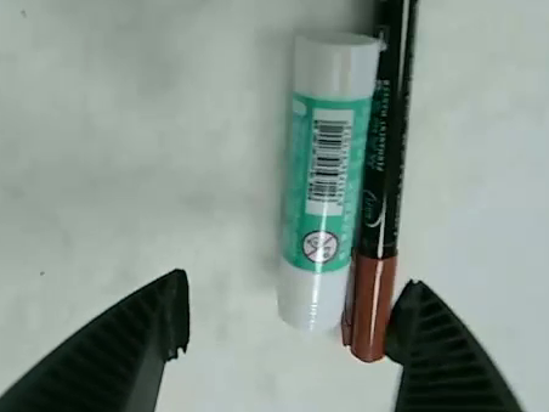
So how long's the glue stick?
The span of the glue stick along its longest direction is 9.2cm.

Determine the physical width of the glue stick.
The width across the glue stick works out to 2.3cm.

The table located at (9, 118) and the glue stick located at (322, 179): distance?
The real-world distance between the table and the glue stick is approximately 9.6cm.

